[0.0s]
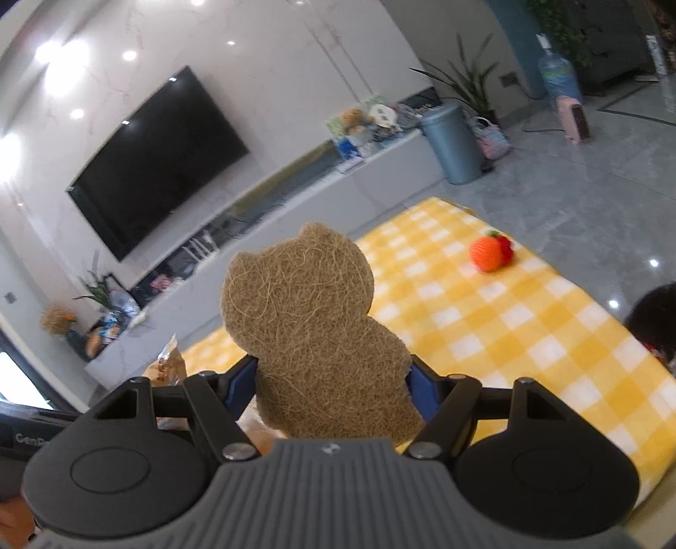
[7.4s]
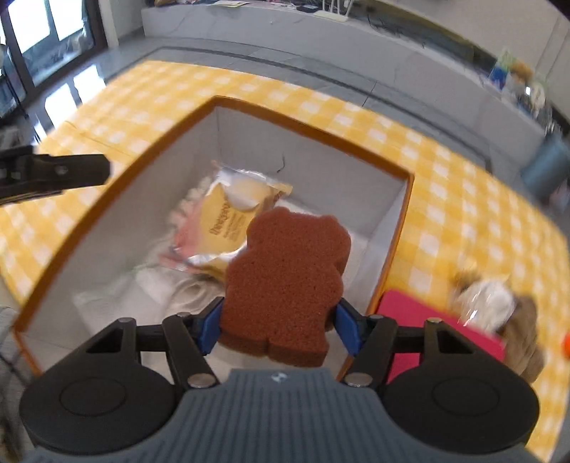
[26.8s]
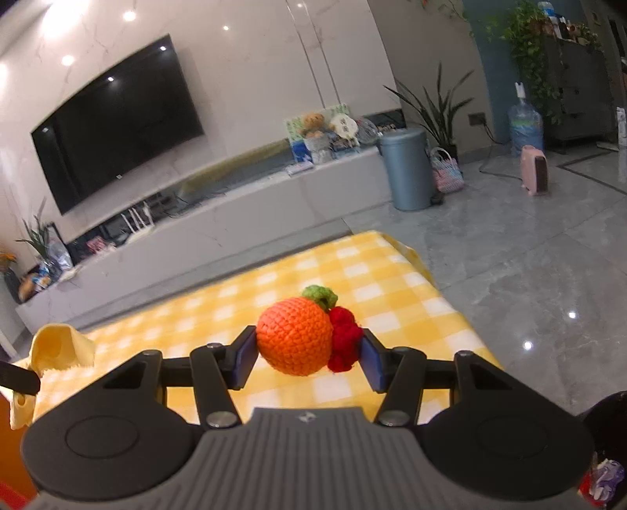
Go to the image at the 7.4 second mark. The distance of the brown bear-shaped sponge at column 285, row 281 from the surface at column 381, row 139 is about one foot.
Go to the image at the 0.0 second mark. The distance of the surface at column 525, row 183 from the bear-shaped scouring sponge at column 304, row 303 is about four feet.
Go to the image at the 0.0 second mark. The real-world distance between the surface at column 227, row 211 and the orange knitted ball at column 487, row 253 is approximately six feet.
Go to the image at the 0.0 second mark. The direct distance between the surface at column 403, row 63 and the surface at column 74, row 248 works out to eight feet.
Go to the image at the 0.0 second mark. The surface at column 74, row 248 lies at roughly six feet from the camera.
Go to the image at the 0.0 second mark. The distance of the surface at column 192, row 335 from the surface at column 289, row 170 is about four feet.
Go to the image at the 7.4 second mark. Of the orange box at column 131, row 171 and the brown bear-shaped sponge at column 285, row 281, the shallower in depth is the brown bear-shaped sponge.
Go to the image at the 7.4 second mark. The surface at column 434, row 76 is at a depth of three feet.
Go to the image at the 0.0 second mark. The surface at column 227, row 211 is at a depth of six feet.
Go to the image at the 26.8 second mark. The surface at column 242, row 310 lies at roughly one foot from the camera.
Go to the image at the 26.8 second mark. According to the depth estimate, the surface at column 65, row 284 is five feet from the camera.
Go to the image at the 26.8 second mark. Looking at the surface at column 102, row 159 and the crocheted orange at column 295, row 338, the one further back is the surface at column 102, row 159.
